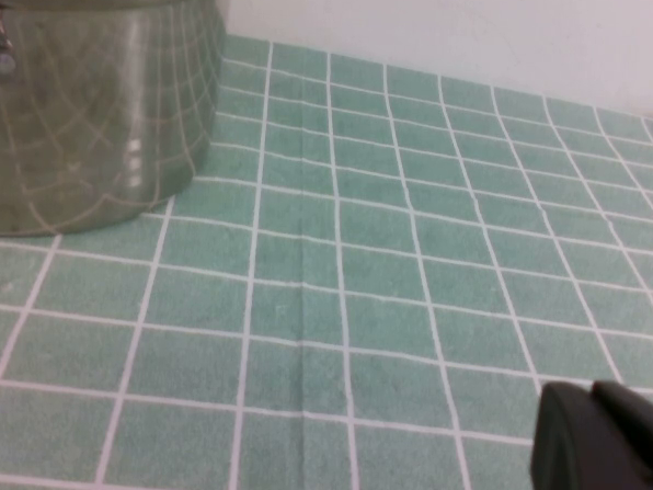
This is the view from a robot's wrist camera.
Query: What is the distance between the camera and the spot at (x=9, y=155)?
Result: 29.5 centimetres
Query: which of the spot at (x=48, y=366) and the spot at (x=297, y=238) does the camera see from farther away
Result: The spot at (x=297, y=238)
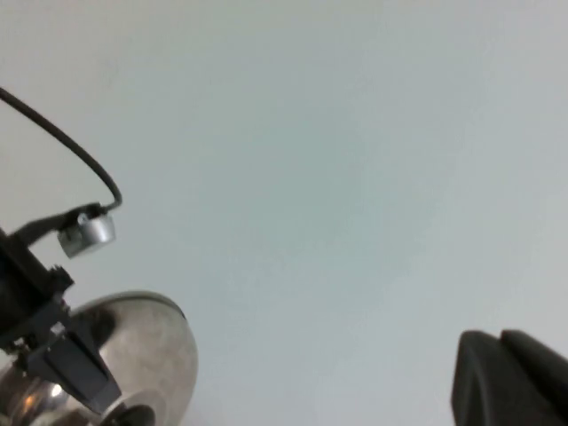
Query: What is the distance between the camera and the spot at (x=404, y=72)?
Result: 56.5 centimetres
Query: which of the spot at (x=239, y=145) and the spot at (x=148, y=412) does the camera see from farther away
Result: The spot at (x=239, y=145)
